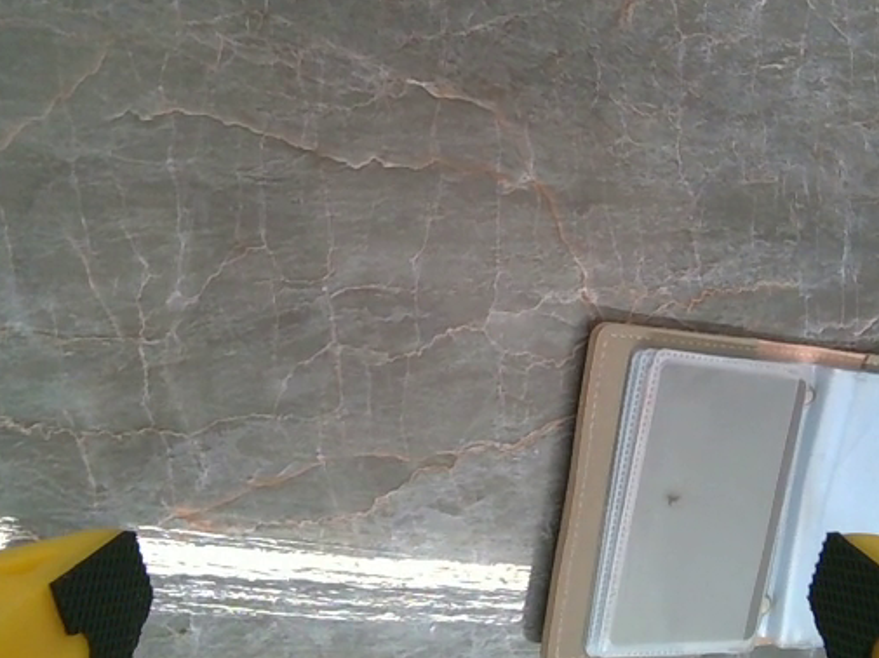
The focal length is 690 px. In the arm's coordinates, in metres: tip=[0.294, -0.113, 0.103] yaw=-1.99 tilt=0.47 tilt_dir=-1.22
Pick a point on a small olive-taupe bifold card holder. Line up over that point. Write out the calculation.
Small olive-taupe bifold card holder: at (728, 449)
Where the gripper would land: (361, 401)
Error right in the image: about 0.109 m
Error up in the image: about -0.023 m
Image right, in the arm's axes = (cos(yaw), sin(yaw)) = (cos(-1.99), sin(-1.99)) = (-0.407, -0.913)
Image up, in the arm's axes = (-sin(yaw), cos(yaw)) = (0.913, -0.407)
Move = error right * image right + error up * image up = 0.109 * (-0.407, -0.913) + (-0.023) * (0.913, -0.407) = (-0.065, -0.090) m
Goal = tip + move = (0.294, -0.113) + (-0.065, -0.090) = (0.229, -0.203) m
Length of the move = sqrt((-0.065)^2 + (-0.090)^2) = 0.111 m
Lined up before the move (within 0.02 m)? 0.111 >= 0.02, so no
